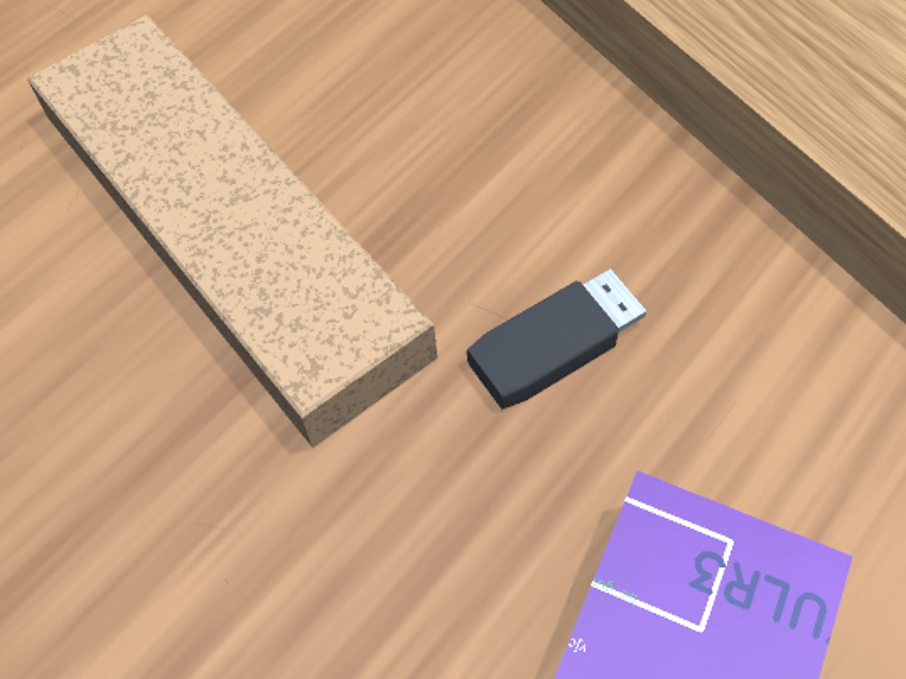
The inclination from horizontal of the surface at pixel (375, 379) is 90°.
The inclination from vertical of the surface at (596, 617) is 90°.
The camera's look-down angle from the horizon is 61°.
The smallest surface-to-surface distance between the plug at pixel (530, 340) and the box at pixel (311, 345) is 7 mm.
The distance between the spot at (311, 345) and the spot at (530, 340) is 49 mm.
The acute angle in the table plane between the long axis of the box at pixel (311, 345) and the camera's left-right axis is 51°.
